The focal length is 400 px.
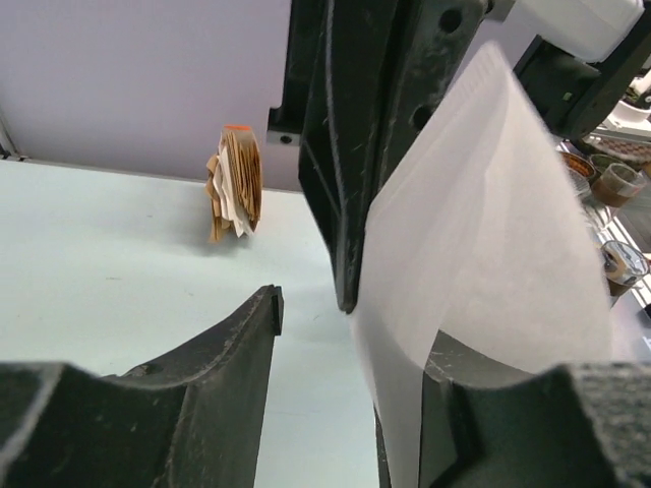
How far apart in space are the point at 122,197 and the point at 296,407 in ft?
1.601

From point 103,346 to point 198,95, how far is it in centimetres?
45.2

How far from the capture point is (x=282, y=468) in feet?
1.509

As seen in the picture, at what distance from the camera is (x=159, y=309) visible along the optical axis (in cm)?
57.4

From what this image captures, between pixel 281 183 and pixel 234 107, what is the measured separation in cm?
18.6

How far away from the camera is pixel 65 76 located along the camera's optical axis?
0.687 metres

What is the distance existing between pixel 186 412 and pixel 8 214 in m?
0.784

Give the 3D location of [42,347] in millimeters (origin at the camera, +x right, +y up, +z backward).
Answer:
(-372, -130, -510)

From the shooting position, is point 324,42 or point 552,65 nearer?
point 324,42

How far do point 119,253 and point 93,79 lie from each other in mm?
321

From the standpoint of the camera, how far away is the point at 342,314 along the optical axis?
24.38 inches

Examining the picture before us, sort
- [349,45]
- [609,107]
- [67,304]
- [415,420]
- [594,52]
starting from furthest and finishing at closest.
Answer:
[67,304] → [609,107] → [594,52] → [349,45] → [415,420]

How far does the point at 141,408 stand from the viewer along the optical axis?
4.7 centimetres

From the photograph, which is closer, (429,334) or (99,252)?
(429,334)

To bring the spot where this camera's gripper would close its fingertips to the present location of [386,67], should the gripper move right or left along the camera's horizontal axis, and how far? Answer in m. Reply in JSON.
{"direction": "right", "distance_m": 0.022}

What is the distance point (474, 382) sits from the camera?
63mm

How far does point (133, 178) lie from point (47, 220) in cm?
16.4

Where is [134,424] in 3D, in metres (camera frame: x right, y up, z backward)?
(-0.024, -0.022, -0.048)

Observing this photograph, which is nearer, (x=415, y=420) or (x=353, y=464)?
(x=415, y=420)

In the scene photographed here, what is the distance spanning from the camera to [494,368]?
0.246ft

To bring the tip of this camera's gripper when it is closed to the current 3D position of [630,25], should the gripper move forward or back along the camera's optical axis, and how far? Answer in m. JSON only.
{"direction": "forward", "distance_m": 0.186}

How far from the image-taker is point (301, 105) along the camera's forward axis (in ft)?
0.632

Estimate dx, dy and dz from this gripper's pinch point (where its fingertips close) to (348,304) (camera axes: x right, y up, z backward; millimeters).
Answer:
(10, -7, -19)

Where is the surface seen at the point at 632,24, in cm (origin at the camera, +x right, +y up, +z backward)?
(25.8, 18.9, -33.6)

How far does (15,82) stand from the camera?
0.696 m

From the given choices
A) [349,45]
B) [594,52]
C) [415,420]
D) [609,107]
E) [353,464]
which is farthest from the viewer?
[353,464]

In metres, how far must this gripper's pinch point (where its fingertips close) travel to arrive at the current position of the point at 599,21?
0.344
